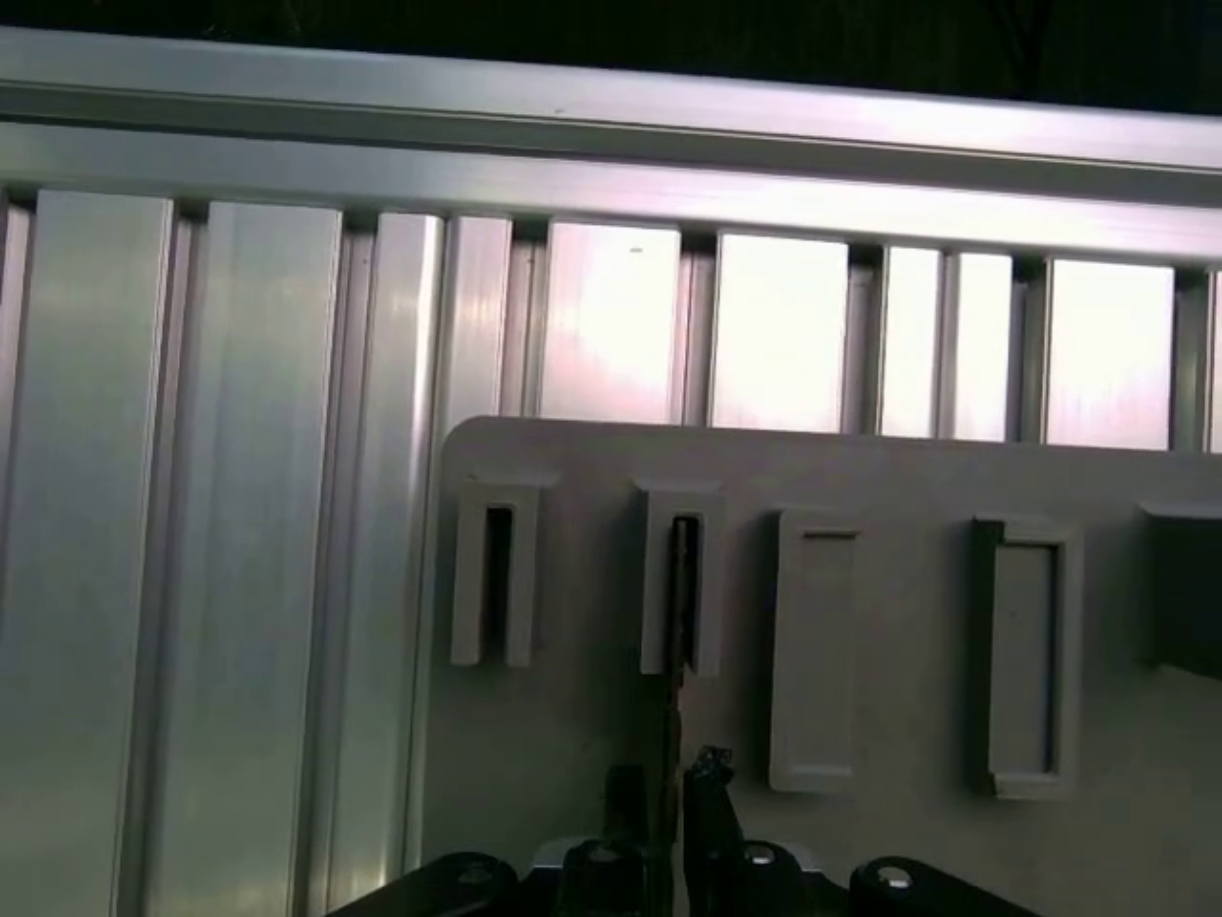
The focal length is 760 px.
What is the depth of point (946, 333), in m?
0.18
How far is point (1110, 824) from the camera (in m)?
0.17
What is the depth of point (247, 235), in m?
0.17
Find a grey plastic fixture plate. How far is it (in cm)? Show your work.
Position in the image: (936, 621)
Opposite edges: (821, 858), (843, 438)
Size in the image = √((843 − 821)² + (858 − 438)²) = 421 px
Real size ≈ 9.4 cm
Distance = focal length × real size ÷ size in the image = 760 × 9.4 ÷ 421 = 17.0 cm
